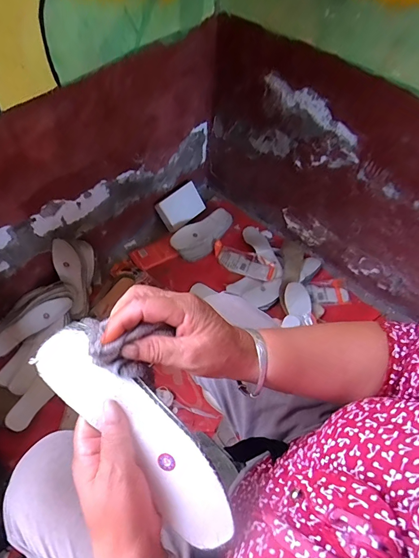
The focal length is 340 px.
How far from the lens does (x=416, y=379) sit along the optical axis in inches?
12.30

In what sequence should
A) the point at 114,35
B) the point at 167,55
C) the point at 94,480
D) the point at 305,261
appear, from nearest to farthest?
the point at 94,480, the point at 114,35, the point at 167,55, the point at 305,261

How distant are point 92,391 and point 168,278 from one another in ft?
2.482

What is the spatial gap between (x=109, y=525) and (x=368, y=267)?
96.8 centimetres

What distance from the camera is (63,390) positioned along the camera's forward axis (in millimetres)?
266

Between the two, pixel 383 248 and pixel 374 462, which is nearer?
pixel 374 462

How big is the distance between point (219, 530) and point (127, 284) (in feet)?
2.537

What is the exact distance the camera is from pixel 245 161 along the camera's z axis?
1.123m

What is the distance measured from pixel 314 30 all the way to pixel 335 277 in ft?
2.046

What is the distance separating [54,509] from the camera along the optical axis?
33.4 cm

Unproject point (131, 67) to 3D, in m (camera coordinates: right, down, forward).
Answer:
(-0.180, -0.474, 0.822)

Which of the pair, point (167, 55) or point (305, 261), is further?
point (305, 261)

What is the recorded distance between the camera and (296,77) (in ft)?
3.019

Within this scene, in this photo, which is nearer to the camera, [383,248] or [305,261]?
[383,248]

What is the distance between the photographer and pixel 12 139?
669mm

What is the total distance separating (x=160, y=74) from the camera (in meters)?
0.888

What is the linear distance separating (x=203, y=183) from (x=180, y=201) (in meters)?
0.163

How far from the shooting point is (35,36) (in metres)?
0.621

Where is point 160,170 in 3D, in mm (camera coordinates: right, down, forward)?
(-152, -324, 1076)

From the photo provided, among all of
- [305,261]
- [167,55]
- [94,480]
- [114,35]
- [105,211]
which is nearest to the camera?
[94,480]

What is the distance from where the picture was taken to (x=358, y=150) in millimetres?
853

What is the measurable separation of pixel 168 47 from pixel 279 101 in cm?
30.1

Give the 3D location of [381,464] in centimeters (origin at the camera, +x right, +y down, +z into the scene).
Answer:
(12.2, 13.3, 23.7)
